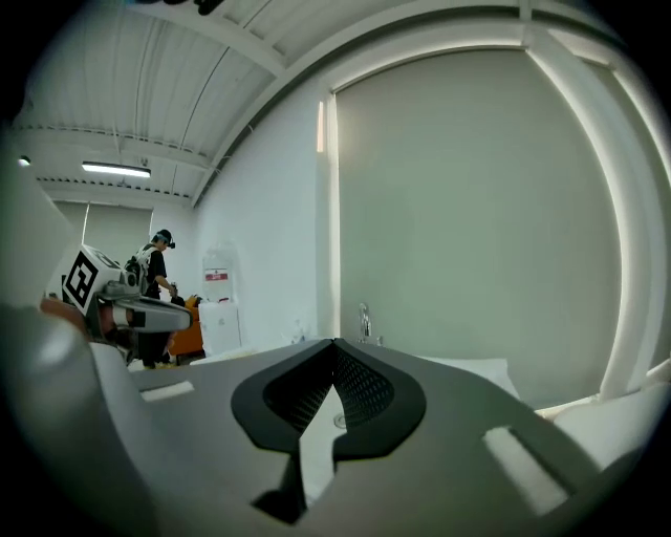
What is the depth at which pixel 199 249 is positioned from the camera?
2.294m

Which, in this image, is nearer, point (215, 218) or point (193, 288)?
point (215, 218)

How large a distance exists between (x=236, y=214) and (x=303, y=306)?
117.2 cm

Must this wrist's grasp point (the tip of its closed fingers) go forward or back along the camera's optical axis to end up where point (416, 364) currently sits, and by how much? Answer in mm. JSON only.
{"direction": "back", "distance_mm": 42}

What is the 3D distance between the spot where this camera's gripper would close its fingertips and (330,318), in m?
0.742

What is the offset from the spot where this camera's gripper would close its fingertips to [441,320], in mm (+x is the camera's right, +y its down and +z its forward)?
(436, 182, 453)

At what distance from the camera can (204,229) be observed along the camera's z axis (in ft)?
6.889

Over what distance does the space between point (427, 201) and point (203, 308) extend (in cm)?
171.6

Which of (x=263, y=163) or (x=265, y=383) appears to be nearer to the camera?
(x=265, y=383)

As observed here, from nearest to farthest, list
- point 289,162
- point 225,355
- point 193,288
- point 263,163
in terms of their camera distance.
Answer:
point 225,355 < point 289,162 < point 263,163 < point 193,288

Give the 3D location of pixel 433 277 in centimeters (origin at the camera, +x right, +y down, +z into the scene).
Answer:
(39.4, 5.8, 58.9)

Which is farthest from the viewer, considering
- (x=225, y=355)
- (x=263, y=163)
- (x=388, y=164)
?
(x=263, y=163)

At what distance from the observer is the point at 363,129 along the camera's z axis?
0.775m

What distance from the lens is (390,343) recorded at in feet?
2.211

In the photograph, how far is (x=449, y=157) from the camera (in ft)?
1.761

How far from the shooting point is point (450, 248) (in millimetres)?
555

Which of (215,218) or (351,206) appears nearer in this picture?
(351,206)

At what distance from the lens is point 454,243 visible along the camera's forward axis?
54.6cm

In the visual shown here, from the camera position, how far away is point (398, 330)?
25.86 inches

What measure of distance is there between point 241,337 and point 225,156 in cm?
228.9

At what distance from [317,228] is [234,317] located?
113.1 cm

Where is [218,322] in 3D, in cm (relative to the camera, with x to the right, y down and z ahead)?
(-99.4, 49.6, 109.8)

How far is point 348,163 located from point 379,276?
0.670 meters

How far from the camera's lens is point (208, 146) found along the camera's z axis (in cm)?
155.8

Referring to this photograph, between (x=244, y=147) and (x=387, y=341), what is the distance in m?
2.210

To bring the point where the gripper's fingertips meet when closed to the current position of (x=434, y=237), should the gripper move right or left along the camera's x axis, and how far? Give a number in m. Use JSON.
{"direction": "right", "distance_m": 0.409}

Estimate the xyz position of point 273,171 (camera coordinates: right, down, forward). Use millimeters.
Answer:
(-454, -651, 984)
